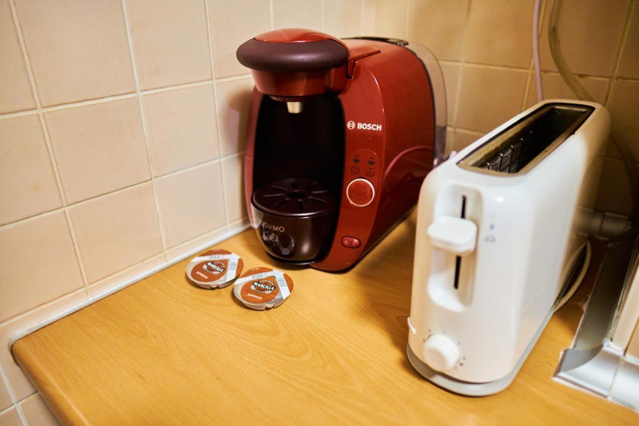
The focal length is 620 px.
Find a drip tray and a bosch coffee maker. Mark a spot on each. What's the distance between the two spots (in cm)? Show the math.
Drip tray: pixel (295, 218), depth ≈ 69.4 cm
Bosch coffee maker: pixel (337, 140), depth ≈ 74.0 cm
Gap in the image plane ≈ 10.5 cm
Depth gap = 74.0 - 69.4 = 4.6 cm
Distance = √(gap in the image plane² + depth gap²) = √(10.5² + 4.6²) = 11.5 cm
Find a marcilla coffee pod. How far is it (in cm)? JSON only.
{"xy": [262, 287], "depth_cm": 68.8}
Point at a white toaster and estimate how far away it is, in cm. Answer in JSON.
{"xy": [501, 243], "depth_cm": 49.7}
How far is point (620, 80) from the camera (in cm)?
73.6
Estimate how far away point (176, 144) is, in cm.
71.9
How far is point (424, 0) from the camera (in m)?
0.862
